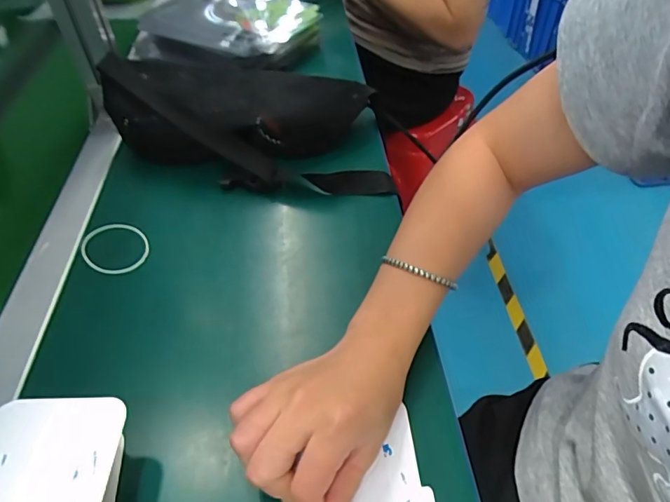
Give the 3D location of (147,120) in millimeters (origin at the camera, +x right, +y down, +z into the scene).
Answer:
(-185, -129, 458)

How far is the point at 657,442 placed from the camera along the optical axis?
0.229 meters

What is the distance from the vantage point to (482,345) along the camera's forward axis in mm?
1174

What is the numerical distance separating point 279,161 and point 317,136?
0.051 m

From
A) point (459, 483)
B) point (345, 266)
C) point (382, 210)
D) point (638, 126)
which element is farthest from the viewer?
point (382, 210)

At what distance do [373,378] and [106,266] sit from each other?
9.87 inches

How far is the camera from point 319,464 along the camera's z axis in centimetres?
24.5

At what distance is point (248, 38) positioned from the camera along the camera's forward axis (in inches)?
23.55

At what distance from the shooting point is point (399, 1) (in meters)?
0.819

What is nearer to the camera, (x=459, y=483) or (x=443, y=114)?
(x=459, y=483)

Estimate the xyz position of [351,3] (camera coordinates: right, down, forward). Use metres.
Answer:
(0.030, -0.457, 0.858)

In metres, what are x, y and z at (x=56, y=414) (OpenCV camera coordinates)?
(-0.156, 0.091, 0.259)

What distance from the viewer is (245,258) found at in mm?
415

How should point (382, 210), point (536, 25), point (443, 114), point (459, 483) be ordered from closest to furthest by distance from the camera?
point (459, 483) → point (382, 210) → point (443, 114) → point (536, 25)

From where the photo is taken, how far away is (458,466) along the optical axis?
293mm

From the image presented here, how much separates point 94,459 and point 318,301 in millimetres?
189

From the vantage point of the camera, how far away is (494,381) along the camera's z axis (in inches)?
46.47

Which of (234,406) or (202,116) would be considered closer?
(234,406)

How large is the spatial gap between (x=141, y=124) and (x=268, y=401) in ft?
1.073

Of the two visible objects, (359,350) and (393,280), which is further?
(393,280)

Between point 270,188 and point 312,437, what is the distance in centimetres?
26.8

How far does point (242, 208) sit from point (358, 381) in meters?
0.238

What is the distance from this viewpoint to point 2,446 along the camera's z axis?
24.7 cm
